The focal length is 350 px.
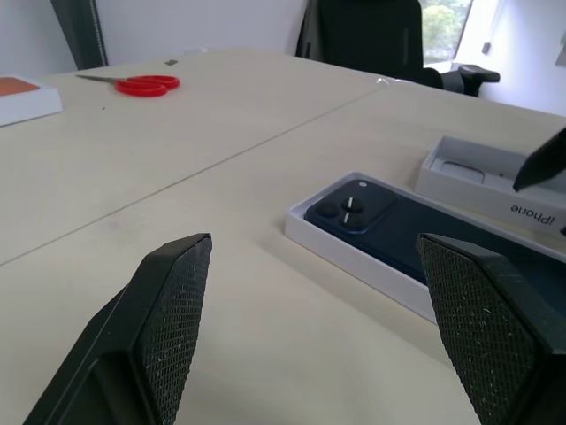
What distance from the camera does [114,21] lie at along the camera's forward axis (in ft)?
2.987

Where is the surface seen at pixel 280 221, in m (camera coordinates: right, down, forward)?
(-0.002, 0.006, 0.268)

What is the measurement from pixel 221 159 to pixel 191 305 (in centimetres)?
27.6

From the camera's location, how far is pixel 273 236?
25.3cm

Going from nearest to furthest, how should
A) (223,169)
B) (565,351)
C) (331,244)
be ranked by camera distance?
1. (565,351)
2. (331,244)
3. (223,169)

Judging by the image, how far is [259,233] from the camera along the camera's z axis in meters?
0.255

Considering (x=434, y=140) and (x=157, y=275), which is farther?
(x=434, y=140)

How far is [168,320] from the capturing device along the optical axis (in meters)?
0.069

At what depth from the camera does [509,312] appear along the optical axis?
0.206 feet

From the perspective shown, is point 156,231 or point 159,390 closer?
point 159,390

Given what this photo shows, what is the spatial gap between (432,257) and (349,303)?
0.379 feet

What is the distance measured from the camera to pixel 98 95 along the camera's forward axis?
489mm

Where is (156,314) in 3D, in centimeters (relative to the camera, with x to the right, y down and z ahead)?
(-2.3, 1.8, 6.4)

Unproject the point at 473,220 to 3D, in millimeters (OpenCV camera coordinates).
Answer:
(137, 5, 249)

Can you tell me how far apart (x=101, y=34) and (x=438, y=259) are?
104.9 cm

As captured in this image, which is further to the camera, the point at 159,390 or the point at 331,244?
the point at 331,244

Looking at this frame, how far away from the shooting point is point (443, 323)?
8.8cm

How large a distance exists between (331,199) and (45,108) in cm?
38.2

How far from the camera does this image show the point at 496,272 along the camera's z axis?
7.1 cm

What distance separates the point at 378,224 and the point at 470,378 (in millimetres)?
169

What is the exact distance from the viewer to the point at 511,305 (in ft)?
0.209

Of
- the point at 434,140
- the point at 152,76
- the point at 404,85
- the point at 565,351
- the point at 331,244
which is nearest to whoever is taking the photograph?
the point at 565,351

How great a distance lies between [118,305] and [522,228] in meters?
0.322
